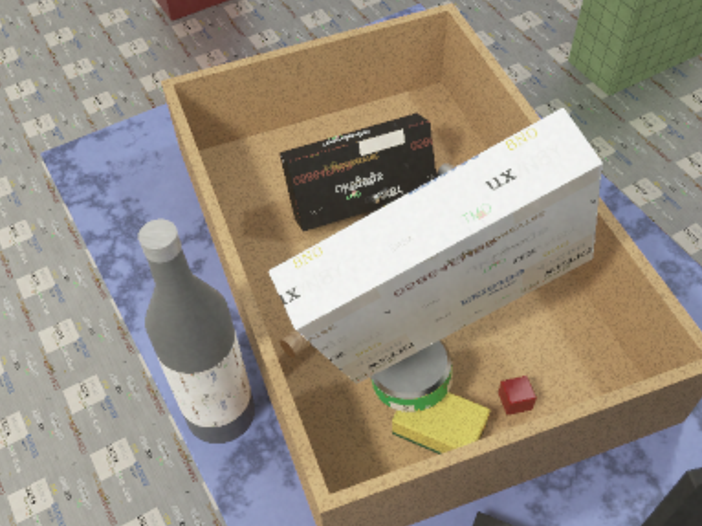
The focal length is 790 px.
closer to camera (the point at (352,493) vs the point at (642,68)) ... the point at (352,493)
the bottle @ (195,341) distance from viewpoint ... 26.6 inches
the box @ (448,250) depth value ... 24.4 inches
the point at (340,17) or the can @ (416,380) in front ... the can @ (416,380)
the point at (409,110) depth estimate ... 44.5 inches
